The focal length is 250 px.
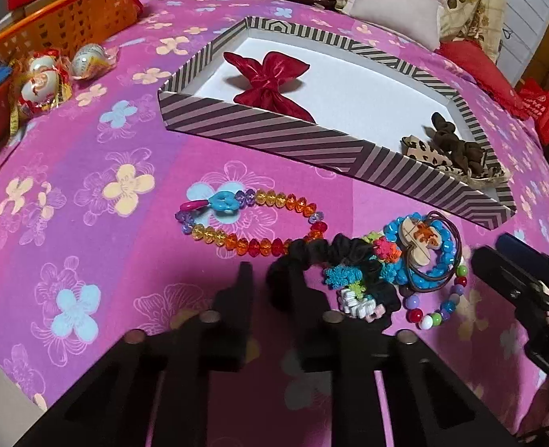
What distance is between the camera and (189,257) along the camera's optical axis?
0.131 metres

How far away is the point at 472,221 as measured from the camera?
0.594 feet

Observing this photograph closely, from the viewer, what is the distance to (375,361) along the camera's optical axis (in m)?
0.064

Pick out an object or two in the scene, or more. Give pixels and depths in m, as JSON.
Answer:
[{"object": "red bow", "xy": [268, 79], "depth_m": 0.190}, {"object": "black scrunchie", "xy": [312, 255], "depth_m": 0.133}, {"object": "striped box", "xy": [272, 135], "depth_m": 0.158}]

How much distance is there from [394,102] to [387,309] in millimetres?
246

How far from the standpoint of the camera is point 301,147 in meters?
0.162

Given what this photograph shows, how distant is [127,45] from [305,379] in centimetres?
43.9

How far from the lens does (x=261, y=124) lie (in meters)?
0.151

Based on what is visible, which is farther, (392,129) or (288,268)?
(392,129)

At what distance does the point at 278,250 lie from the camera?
0.452 feet

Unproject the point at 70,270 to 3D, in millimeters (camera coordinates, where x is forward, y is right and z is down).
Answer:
(111, -125, 31)

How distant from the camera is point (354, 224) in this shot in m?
0.159

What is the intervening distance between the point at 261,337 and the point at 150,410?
0.072 m

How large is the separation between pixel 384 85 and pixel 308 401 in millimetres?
343

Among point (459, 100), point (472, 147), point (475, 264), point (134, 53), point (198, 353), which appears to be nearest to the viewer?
point (198, 353)

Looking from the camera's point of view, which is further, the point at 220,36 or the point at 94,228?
the point at 220,36

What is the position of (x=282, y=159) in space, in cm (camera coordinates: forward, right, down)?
(17.5, 0.6, -4.7)

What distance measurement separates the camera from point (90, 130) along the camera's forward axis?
16.3 cm
